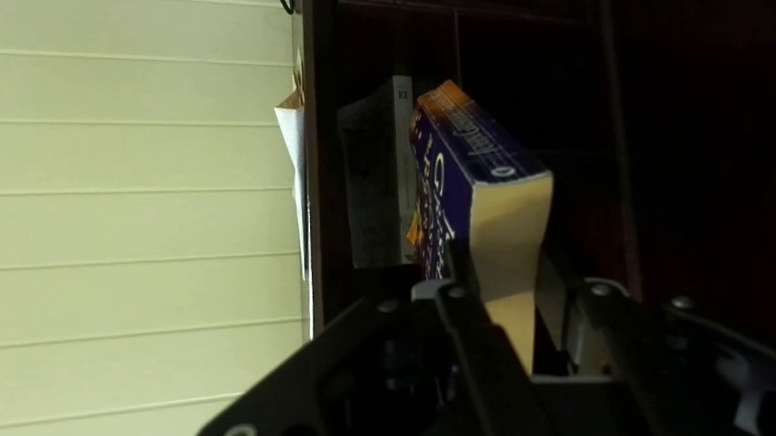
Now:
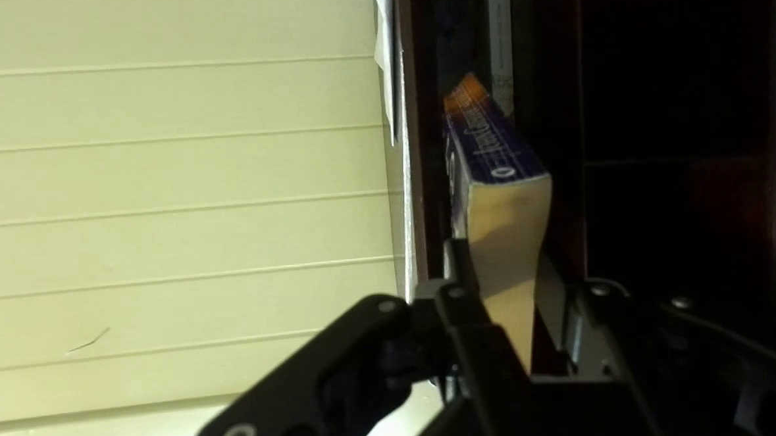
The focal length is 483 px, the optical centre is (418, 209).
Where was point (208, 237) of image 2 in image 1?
[102, 370]
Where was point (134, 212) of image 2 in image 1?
[20, 344]
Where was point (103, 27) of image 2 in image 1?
[19, 154]
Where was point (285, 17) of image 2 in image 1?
[210, 151]
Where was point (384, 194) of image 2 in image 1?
[299, 322]
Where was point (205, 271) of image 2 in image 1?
[93, 409]
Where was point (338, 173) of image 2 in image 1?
[253, 300]
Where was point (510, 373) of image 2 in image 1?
on the gripper
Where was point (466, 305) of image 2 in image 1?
on the gripper
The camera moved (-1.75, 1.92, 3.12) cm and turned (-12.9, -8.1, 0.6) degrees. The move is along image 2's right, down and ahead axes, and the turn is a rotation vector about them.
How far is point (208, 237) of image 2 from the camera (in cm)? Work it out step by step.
Match in image 1: (102, 370)
Lens distortion: small
Corrected for the turn = (102, 370) rotated by (12.9, 8.1, -0.6) degrees = (204, 251)
Shift in y = 251 − 237 = 14 px
Pixels from centre = 251 − 209 = 42 px
Depth = (focal length × move down − pixels from centre × move ahead) / shift = (483 × 1.92 − 42 × 3.12) / 14 = (927.36 − 131.04) / 14 = 796.32 / 14 = 56.9 cm
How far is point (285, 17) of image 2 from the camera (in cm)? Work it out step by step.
Match in image 1: (210, 151)
Lens distortion: small
Corrected for the turn = (210, 151) rotated by (12.9, 8.1, -0.6) degrees = (277, 43)
Shift in y = 43 − 17 = 26 px
Pixels from centre = 43 − 209 = -166 px
Depth = (focal length × move down − pixels from centre × move ahead) / shift = (483 × 1.92 − (-166) × 3.12) / 26 = (927.36 − (-517.92)) / 26 = 1445.28 / 26 = 55.6 cm
